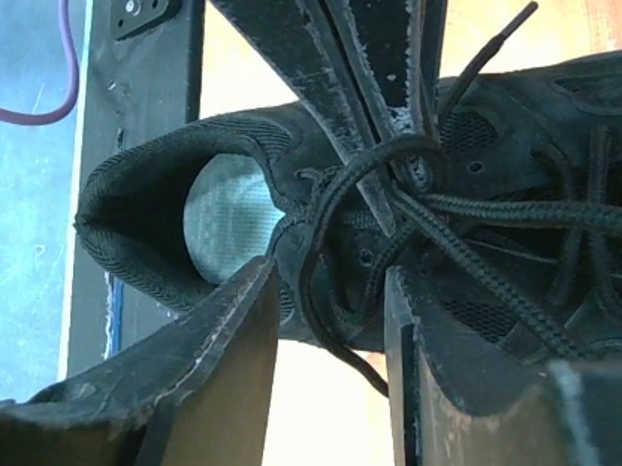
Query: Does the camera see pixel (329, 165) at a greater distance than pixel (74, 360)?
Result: No
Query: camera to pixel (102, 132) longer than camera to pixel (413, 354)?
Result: Yes
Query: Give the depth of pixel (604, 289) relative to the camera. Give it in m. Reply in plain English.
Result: Pixel (604, 289) sits about 0.134 metres away.
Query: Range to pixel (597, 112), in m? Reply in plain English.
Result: I'd estimate 0.153 metres.
